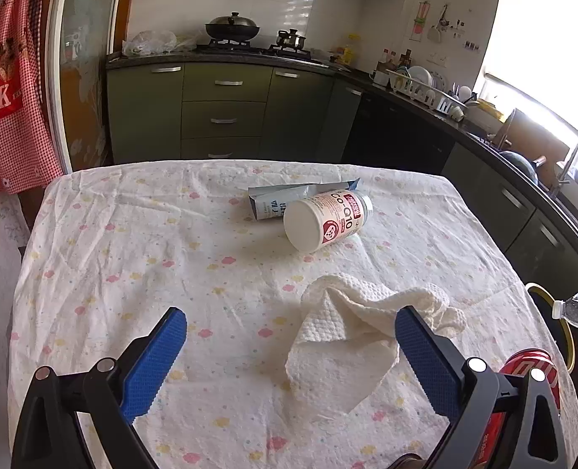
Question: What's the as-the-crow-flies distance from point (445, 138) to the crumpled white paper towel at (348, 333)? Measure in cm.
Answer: 97.9 cm

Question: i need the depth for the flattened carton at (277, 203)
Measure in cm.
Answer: 25.0 cm

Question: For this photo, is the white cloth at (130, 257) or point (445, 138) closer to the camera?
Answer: the white cloth at (130, 257)

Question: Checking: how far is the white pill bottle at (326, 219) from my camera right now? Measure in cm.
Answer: 20.8 cm

